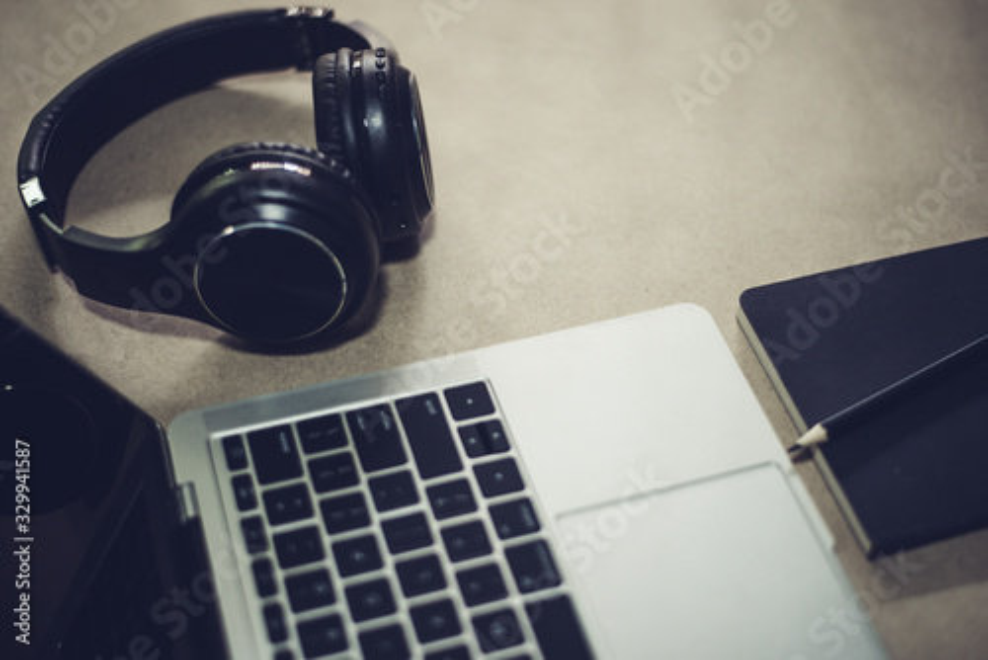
d(the keyboard key at x=429, y=435, the black headphone at x=244, y=194) = 0.115 m
nearer the camera, the headphone ear cup at x=277, y=240 or the headphone headband = The headphone ear cup
d(the headphone headband at x=157, y=87, the headphone ear cup at x=277, y=240) = 0.155 m
